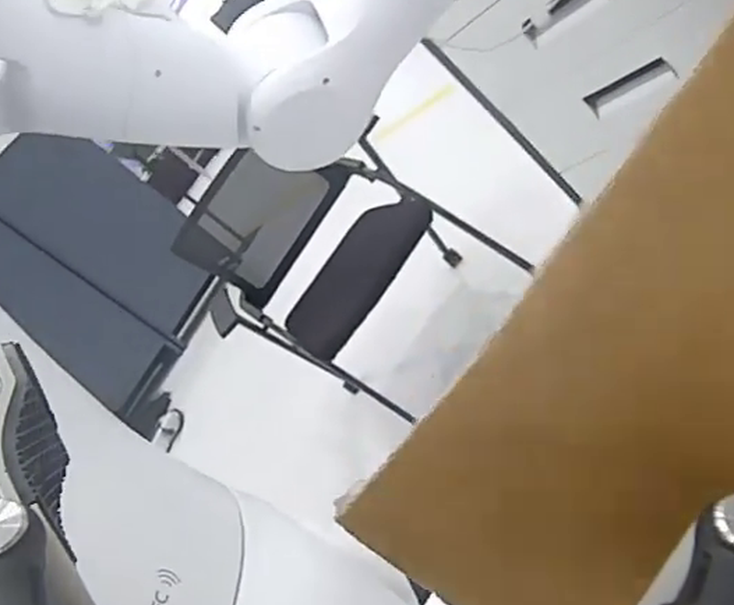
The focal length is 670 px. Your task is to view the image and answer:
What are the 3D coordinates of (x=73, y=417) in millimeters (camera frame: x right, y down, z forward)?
(-151, 65, 347)

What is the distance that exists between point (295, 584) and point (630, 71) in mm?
648

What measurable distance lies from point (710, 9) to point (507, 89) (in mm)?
241

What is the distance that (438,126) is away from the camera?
2.544 m

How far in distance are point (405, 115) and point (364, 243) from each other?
5.480 ft

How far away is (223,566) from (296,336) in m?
1.025

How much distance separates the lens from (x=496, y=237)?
5.827 ft

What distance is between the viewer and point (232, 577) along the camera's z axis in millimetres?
348

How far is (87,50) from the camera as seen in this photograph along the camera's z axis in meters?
0.401

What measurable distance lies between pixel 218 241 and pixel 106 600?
1299 millimetres

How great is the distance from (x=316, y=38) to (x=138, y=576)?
0.332 meters

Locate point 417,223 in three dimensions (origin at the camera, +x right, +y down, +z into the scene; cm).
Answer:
(9.7, -12.6, 133.0)

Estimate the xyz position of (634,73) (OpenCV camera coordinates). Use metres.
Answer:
(0.299, -0.244, 0.750)

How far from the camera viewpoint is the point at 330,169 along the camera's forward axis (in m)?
1.536

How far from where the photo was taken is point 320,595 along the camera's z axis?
36.3 centimetres

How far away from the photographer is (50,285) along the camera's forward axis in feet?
8.672

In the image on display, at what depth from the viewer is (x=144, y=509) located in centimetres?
34.0

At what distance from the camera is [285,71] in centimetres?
43.9
